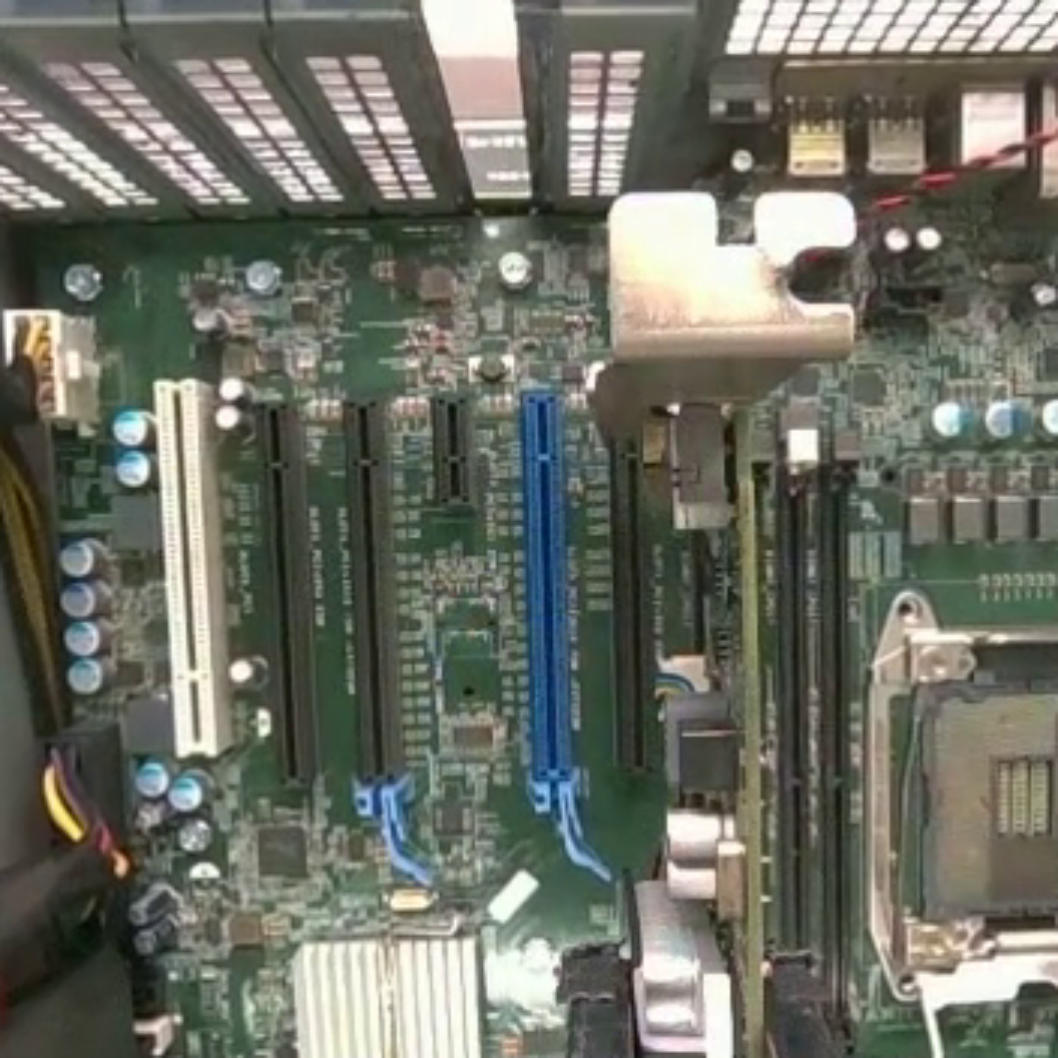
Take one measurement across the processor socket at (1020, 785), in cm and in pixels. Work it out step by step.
Actual span ≈ 8.6 cm
Endpoints: (1017, 628), (1024, 983)
Span in the image = √((1024 − 1017)² + (983 − 628)²) = 355 px
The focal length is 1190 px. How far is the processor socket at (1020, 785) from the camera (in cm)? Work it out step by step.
Distance = focal length × actual span / span in the image = 1190 × 8.6 / 355 = 28.8 cm
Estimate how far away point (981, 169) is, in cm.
25.7
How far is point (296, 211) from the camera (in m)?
0.268
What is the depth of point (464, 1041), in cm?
28.7
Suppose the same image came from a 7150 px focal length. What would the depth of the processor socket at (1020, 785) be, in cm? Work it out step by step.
Distance = focal length × actual span / span in the image = 7150 × 8.6 / 355 = 173.2 cm
